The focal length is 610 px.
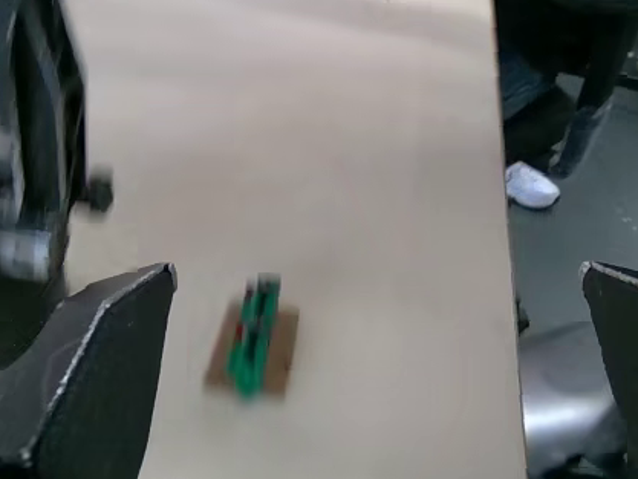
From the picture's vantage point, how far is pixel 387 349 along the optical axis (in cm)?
23.0

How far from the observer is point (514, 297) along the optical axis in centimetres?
25.8

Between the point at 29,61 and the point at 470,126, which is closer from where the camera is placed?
the point at 29,61

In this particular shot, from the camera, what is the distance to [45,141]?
15.5cm

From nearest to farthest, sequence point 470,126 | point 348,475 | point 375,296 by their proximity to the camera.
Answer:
point 348,475 → point 375,296 → point 470,126

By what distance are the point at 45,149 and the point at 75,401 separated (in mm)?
109

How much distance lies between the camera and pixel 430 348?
0.232 meters

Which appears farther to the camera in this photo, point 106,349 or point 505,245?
point 505,245

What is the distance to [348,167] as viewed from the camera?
0.325 m

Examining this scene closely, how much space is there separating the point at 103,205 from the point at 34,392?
0.134 meters

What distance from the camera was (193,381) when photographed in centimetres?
21.2

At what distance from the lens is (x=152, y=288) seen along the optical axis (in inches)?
3.60

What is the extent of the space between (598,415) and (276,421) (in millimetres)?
254

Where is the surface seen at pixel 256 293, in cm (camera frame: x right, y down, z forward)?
(-2.4, 2.0, 22.8)

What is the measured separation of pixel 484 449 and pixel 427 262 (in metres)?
0.093

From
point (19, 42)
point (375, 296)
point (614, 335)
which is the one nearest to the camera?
point (614, 335)

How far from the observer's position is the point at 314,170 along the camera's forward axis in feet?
1.047

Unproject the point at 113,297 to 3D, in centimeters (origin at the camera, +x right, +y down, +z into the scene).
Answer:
(-2.7, 0.8, 7.9)

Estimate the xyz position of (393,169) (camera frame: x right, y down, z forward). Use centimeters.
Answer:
(4.1, -3.8, 32.7)

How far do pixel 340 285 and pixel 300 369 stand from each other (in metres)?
0.047

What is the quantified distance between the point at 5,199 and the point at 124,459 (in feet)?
0.387

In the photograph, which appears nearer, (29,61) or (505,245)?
(29,61)

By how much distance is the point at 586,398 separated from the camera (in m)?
0.373
